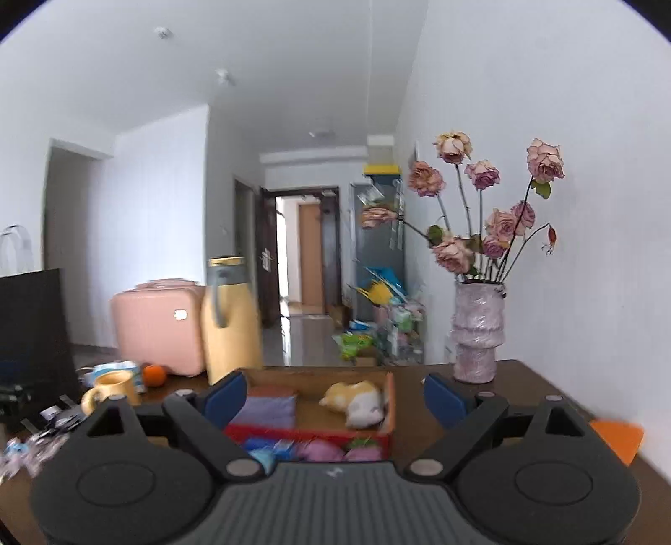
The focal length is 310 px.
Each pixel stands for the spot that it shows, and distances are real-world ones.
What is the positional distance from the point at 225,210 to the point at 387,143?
7.108ft

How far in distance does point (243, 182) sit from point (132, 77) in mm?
2194

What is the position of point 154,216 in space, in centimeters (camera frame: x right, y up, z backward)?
(-191.4, 90.3, -279.6)

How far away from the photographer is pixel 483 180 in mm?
475

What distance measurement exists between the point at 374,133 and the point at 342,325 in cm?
257.4

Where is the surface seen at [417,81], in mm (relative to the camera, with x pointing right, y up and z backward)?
(601, 1648, -1839)

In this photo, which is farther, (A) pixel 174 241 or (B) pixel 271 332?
(B) pixel 271 332

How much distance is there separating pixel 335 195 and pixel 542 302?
4504mm

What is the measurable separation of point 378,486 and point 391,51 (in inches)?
100.81

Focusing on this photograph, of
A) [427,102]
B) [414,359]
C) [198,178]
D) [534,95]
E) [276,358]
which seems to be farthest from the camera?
[276,358]

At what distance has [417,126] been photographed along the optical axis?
206.5cm

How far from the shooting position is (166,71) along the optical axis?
1.786 meters

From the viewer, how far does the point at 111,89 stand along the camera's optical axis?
174.5 centimetres

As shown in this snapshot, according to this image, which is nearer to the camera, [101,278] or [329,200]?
[101,278]

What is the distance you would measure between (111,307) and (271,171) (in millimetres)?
4578

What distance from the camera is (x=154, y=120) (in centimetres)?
261.8

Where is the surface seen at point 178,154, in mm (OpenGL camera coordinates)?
(-1658, 1549, -2687)

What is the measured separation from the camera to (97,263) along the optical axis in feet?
9.574

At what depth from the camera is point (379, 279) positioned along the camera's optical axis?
2926mm

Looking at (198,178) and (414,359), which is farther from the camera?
(198,178)

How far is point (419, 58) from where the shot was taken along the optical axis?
1.638m

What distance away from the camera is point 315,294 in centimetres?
531.5

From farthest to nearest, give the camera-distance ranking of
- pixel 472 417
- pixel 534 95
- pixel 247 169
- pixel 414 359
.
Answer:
pixel 247 169 > pixel 414 359 > pixel 534 95 > pixel 472 417
